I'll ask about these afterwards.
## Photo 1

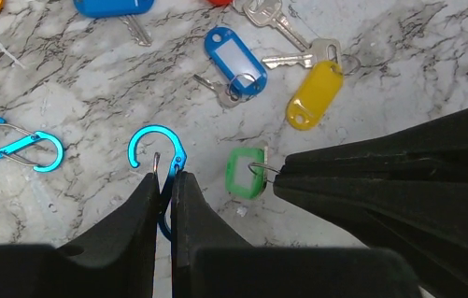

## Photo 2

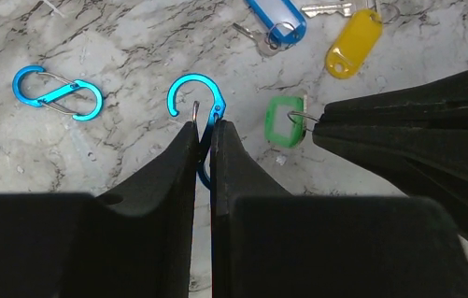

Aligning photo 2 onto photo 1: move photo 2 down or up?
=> down
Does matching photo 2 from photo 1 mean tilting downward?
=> yes
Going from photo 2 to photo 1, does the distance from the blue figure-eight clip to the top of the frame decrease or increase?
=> increase
